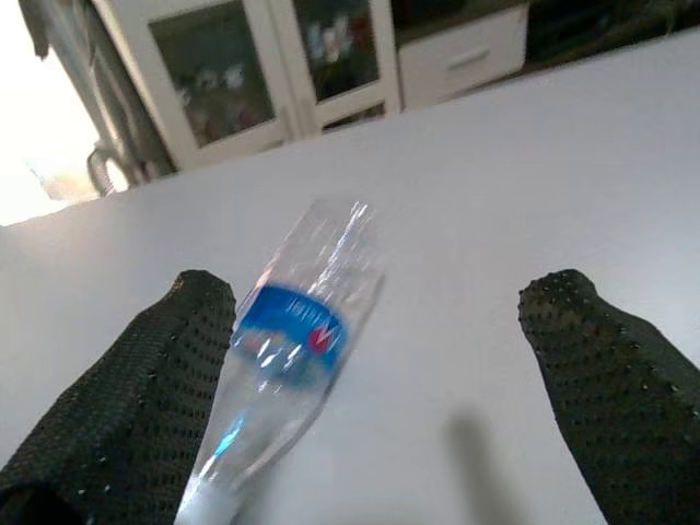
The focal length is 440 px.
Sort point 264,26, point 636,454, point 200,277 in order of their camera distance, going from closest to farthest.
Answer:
point 636,454, point 200,277, point 264,26

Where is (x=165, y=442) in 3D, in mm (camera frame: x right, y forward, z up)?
(-28, 67, -28)

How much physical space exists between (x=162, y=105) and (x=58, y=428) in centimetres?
108.6

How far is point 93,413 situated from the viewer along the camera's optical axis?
2.28 inches

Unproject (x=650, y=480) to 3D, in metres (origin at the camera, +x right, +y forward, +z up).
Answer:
(0.044, 0.064, -0.032)

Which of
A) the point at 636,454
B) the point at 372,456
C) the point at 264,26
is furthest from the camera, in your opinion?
the point at 264,26

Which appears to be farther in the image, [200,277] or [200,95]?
[200,95]

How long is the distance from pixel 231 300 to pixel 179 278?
0.044 ft

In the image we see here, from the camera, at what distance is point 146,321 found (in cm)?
7.4

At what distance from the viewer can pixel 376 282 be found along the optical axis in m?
0.266

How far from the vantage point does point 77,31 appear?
1065 millimetres

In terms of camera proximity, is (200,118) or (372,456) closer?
(372,456)

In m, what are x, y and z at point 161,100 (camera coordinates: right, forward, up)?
(-0.429, 0.997, 0.357)

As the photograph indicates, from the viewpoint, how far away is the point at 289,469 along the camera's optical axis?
18.2 cm

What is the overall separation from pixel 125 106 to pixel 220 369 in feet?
4.092

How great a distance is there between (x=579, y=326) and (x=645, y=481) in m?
0.026

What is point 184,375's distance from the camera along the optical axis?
0.073 meters

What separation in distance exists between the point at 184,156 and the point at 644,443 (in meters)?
1.132

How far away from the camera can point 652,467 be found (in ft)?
0.209

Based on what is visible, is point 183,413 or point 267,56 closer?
point 183,413

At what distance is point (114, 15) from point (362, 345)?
94.7cm

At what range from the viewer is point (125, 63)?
1.089m

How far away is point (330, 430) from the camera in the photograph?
19.3 cm
